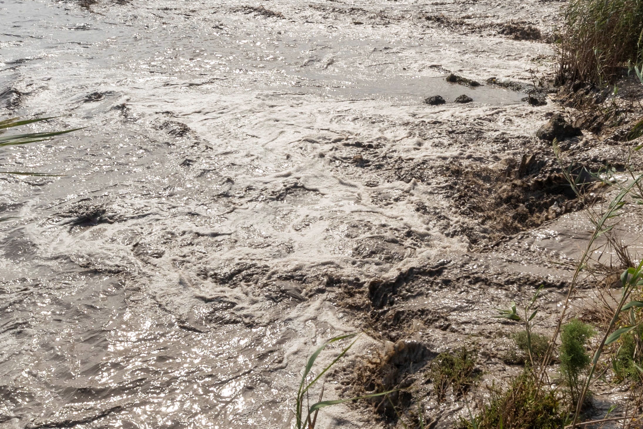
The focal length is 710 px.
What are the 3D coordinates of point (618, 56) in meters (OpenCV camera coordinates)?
(2.97, -1.58, 6.61)

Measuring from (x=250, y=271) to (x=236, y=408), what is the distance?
3.43 ft

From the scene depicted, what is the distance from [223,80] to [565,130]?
4012 millimetres

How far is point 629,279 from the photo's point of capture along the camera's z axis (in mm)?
1788

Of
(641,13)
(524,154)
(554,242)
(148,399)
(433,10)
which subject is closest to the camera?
(148,399)

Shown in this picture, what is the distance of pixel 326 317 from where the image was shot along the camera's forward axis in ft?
11.9

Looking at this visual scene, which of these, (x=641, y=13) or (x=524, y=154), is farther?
(x=641, y=13)

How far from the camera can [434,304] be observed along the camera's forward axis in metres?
3.50

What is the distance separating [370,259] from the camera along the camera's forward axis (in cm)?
402

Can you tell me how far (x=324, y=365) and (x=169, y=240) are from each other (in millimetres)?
1622

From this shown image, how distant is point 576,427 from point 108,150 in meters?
4.53

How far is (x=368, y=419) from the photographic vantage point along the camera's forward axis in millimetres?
2958

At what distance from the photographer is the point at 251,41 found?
9.81 m

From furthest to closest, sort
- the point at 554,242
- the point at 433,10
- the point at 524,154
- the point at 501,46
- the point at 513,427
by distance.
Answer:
the point at 433,10 → the point at 501,46 → the point at 524,154 → the point at 554,242 → the point at 513,427

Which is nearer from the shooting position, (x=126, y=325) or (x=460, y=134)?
(x=126, y=325)

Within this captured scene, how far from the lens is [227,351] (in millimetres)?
3513

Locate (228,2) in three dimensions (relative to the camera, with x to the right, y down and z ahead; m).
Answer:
(-1.67, -3.97, 13.27)

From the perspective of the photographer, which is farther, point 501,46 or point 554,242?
point 501,46

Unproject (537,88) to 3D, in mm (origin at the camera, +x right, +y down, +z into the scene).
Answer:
(2203, -1282, 6892)

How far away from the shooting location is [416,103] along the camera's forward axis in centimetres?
670

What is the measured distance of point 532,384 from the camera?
2.56 meters

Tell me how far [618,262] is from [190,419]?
2.11 metres

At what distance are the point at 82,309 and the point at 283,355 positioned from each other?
1.16 meters
